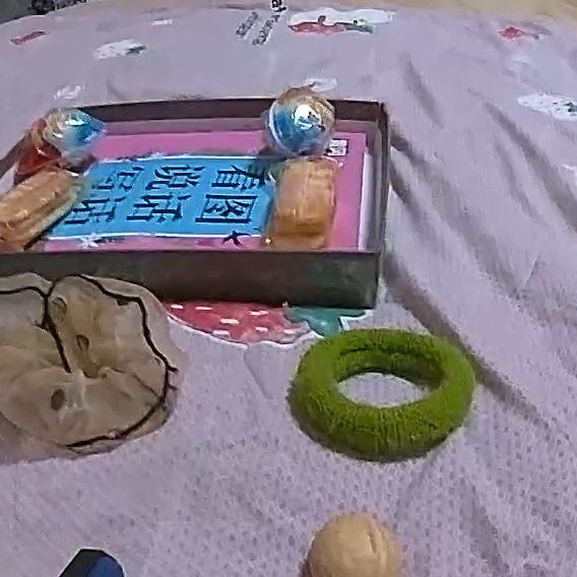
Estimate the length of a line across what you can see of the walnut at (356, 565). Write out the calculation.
Physical span ≈ 3.5 cm
Opposite edges: (304, 565), (403, 565)
Span in the image = 403 - 304 = 99 px
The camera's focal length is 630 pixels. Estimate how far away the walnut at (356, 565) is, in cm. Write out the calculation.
Depth = focal length * physical span / span in the image = 630 * 3.5 / 99 = 22.3 cm
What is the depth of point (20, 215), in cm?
36.0
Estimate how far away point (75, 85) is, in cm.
57.5
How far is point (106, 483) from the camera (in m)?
0.24
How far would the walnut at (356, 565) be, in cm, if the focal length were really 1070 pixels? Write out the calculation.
Depth = focal length * physical span / span in the image = 1070 * 3.5 / 99 = 37.8 cm
